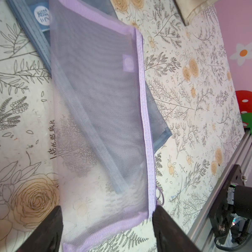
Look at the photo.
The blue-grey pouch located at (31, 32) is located 15 cm from the end effector's fingertips.
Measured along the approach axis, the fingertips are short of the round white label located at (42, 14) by 10 cm.
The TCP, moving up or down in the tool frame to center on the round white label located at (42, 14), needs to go 12 cm up.
